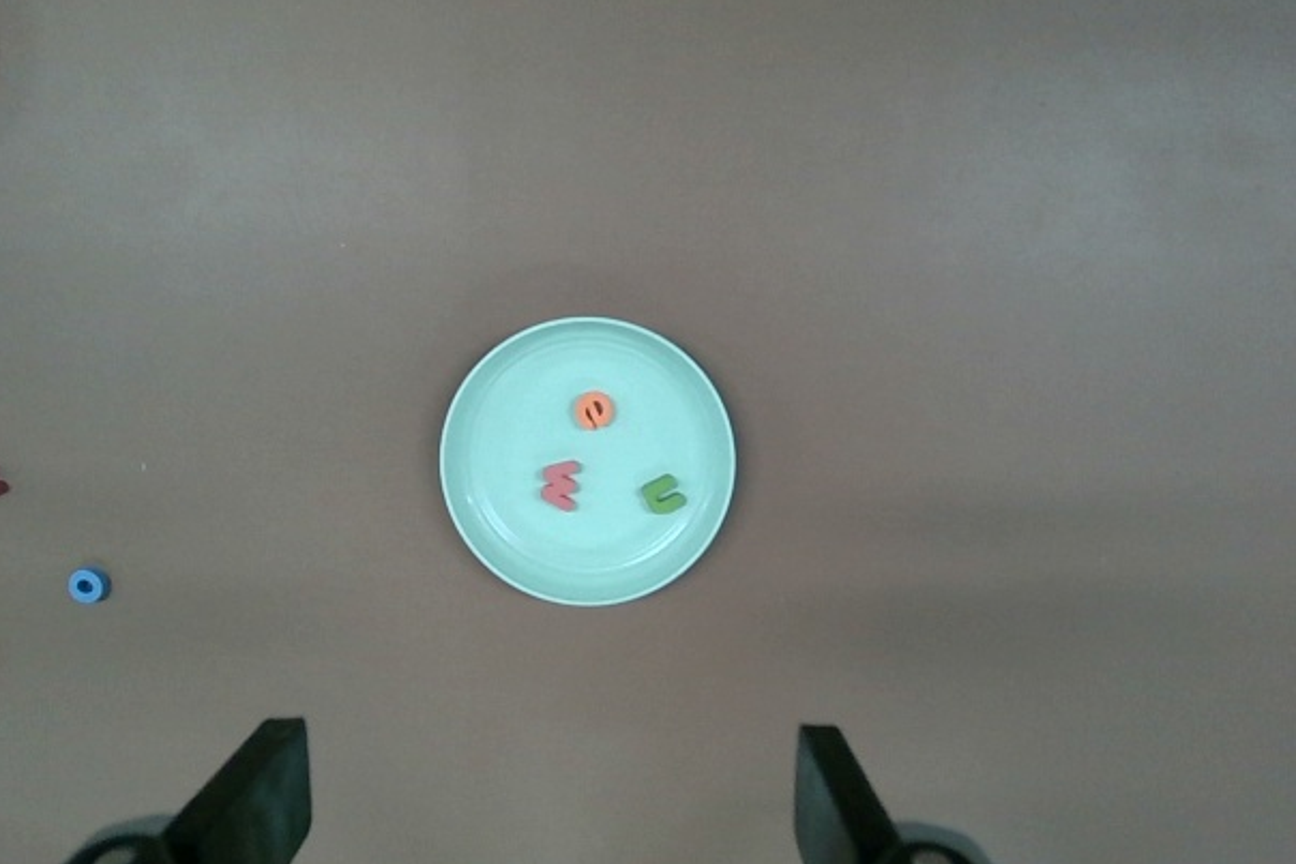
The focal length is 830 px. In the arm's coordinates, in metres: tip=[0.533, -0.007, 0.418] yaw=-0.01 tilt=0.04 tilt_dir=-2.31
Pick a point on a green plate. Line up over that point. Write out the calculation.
Green plate: at (501, 524)
Where the gripper would land: (608, 440)
Error right in the picture ≈ -0.076 m
Error up in the picture ≈ -0.059 m
Picture right, in the arm's axes = (cos(yaw), sin(yaw)) = (cos(-0.01), sin(-0.01)) = (1.000, -0.010)
Picture up, in the arm's axes = (-sin(yaw), cos(yaw)) = (0.010, 1.000)
Move = error right × picture right + error up × picture up = -0.076 × (1.000, -0.010) + (-0.059) × (0.010, 1.000) = (-0.077, -0.058) m
New position = tip + move = (0.533, -0.007) + (-0.077, -0.058) = (0.456, -0.065) m
Distance to move = √((-0.077)² + (-0.058)²) = 0.096 m
Lined up before moving (within 0.02 m)? 0.096 ≥ 0.02, so no
